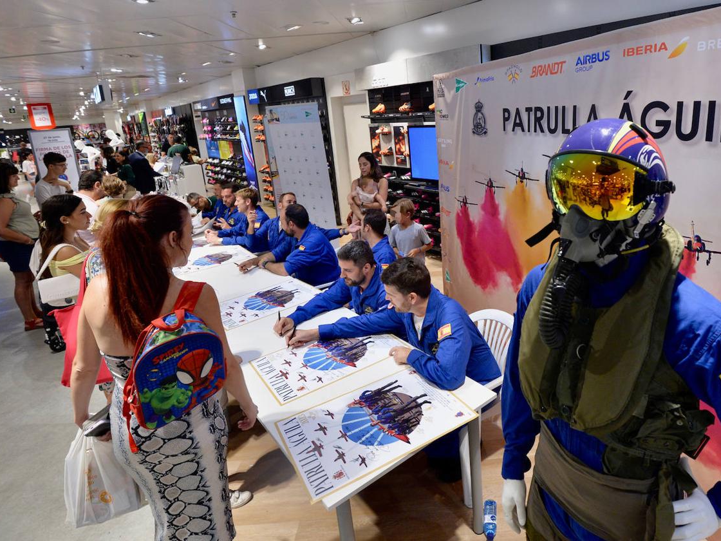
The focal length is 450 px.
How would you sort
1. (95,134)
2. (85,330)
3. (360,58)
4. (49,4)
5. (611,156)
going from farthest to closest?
(95,134) > (360,58) > (49,4) > (85,330) > (611,156)

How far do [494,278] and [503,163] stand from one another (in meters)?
0.88

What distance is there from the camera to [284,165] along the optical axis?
782cm

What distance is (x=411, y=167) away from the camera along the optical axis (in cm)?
618

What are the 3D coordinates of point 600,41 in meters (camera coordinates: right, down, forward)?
(1.17, -1.12, 2.18)

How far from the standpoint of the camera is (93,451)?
1.72 meters

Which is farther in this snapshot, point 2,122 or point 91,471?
point 2,122

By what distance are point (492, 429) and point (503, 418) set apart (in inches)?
65.6

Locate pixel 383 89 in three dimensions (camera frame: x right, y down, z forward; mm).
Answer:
(328, -2514, 6246)

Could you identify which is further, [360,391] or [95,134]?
[95,134]

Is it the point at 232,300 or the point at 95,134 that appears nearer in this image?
the point at 232,300

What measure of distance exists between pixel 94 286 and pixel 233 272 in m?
2.41

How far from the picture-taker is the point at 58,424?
133 inches

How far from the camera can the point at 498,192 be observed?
314 centimetres

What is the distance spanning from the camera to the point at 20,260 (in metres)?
4.64

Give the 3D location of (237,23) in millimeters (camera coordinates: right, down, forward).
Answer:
(-1353, -2712, 4972)

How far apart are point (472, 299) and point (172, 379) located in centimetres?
287

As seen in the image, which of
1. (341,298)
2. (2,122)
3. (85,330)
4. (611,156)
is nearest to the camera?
(611,156)

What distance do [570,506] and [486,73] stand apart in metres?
2.75

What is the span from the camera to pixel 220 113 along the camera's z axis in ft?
38.7

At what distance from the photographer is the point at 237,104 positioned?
10.0 m

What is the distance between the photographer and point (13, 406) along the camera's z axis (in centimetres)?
365

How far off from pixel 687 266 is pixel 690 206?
256 mm
